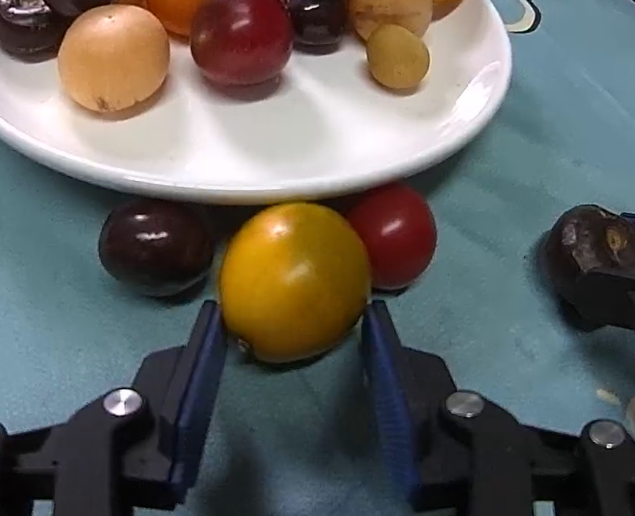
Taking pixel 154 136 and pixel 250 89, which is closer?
pixel 154 136

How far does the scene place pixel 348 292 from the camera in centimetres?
11.8

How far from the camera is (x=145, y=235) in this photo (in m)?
0.12

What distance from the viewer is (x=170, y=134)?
16.3 centimetres

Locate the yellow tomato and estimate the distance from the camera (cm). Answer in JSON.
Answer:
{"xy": [292, 280], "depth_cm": 11.0}

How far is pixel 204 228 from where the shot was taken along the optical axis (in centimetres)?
12.5

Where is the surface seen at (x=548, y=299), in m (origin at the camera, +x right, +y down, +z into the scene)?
(0.084, 0.017, 0.163)

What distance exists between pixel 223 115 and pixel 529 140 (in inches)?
5.50

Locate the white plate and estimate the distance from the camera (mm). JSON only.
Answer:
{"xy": [213, 162], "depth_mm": 159}

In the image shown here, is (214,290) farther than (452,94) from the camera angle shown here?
No

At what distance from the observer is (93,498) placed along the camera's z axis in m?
0.06

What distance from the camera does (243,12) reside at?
6.03 inches

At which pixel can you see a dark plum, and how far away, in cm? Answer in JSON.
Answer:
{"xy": [156, 247], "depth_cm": 11.9}

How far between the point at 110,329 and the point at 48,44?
12.7cm

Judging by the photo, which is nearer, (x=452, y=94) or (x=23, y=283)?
(x=23, y=283)

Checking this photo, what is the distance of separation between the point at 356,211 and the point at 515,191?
8.8cm

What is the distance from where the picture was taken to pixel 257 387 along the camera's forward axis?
0.13 metres

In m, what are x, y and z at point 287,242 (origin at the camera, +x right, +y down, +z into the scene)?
(-0.007, -0.004, 0.112)

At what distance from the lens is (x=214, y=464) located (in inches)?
4.54

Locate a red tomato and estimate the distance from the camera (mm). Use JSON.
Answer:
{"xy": [394, 237], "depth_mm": 133}

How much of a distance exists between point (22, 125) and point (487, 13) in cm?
21.1
